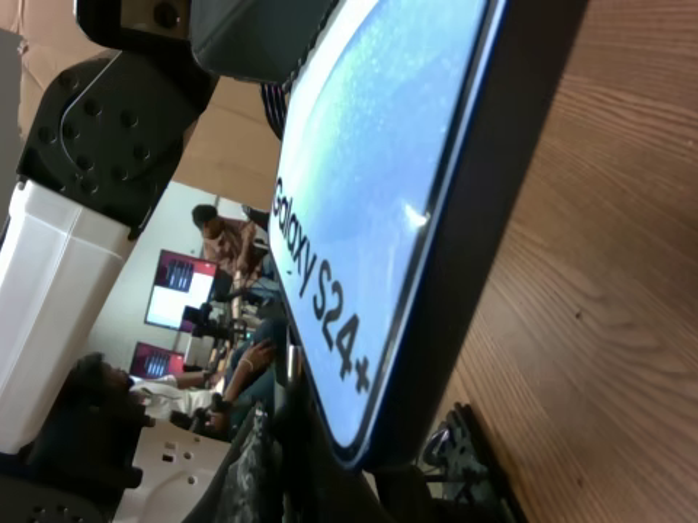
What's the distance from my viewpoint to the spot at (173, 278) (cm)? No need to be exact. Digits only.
275
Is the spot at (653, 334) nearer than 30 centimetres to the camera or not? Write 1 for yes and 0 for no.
0
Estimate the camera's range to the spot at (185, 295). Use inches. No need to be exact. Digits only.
109
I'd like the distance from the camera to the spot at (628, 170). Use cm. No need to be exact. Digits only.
45
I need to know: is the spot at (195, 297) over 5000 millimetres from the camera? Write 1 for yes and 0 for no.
0
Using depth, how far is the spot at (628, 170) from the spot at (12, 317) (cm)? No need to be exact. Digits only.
50
